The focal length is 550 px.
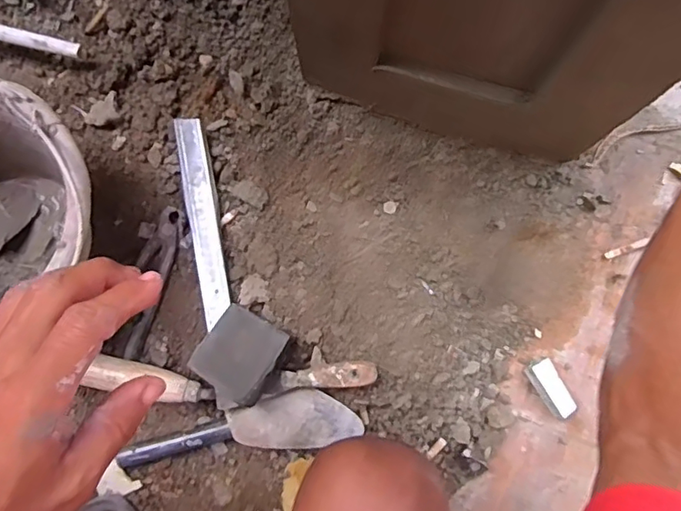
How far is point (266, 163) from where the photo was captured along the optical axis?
0.663 metres

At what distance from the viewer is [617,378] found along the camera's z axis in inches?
12.67

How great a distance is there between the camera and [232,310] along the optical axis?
0.566m

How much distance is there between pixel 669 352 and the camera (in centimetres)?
29.7

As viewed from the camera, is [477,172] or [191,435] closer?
[191,435]

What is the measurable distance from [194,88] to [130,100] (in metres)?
0.074

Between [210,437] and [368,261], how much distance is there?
0.874ft

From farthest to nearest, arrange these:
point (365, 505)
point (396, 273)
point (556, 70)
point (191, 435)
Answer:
point (396, 273) > point (191, 435) > point (556, 70) > point (365, 505)

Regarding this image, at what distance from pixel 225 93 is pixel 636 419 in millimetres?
549

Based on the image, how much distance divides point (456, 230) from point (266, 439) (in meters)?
0.340

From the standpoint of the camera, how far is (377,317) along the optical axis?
2.041 ft

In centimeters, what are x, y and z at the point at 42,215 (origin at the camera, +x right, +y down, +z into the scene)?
(-33.9, -4.5, 61.9)

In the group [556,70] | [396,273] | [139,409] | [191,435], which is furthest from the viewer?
[396,273]

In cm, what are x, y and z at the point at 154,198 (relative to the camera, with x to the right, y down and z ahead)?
(-21.3, -6.5, 62.6)

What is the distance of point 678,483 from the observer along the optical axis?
0.291 metres

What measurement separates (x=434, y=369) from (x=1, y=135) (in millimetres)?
519

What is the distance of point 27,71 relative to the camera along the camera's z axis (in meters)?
0.630

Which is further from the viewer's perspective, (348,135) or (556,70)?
(348,135)

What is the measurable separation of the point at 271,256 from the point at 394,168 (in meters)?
0.209

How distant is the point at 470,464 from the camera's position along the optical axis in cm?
65.5

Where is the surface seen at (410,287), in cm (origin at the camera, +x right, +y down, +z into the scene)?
(8.3, 3.8, 65.7)

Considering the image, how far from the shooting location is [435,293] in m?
0.660

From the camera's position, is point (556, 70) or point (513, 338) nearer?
point (556, 70)
